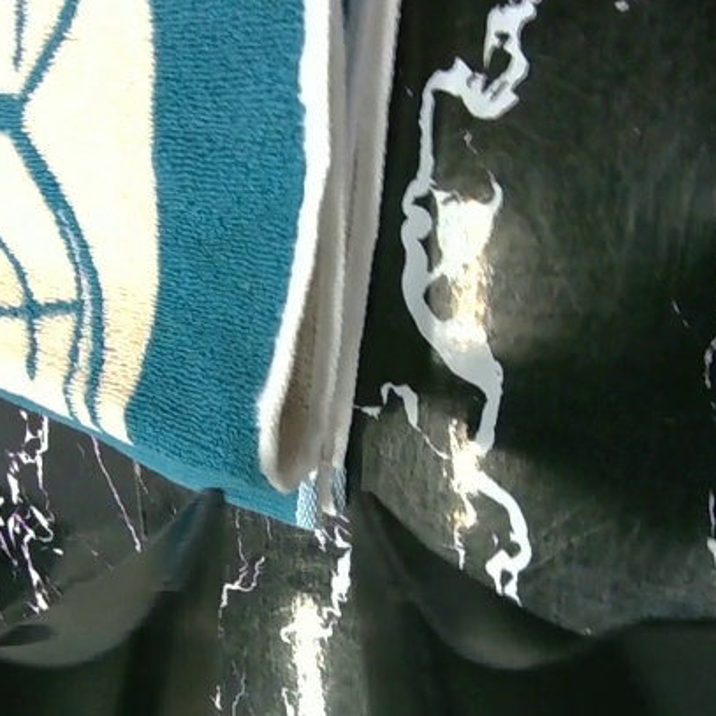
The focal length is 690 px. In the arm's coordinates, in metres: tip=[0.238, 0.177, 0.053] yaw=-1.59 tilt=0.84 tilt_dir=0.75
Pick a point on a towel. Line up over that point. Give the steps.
Towel: at (95, 199)
Spot straight below the gripper: (386, 452)
Error right in the image ~ -0.075 m
Error up in the image ~ 0.065 m
Image right, in the arm's axes = (cos(yaw), sin(yaw)) = (cos(-1.59), sin(-1.59)) = (-0.019, -1.000)
Image up, in the arm's axes = (-sin(yaw), cos(yaw)) = (1.000, -0.019)
Move = error right * image right + error up * image up = -0.075 * (-0.019, -1.000) + 0.065 * (1.000, -0.019) = (0.066, 0.074) m
Target = tip + move = (0.238, 0.177) + (0.066, 0.074) = (0.304, 0.251) m
Distance to move = sqrt(0.066**2 + 0.074**2) = 0.099 m
Lined up before moving (within 0.02 m)? 0.099 >= 0.02, so no
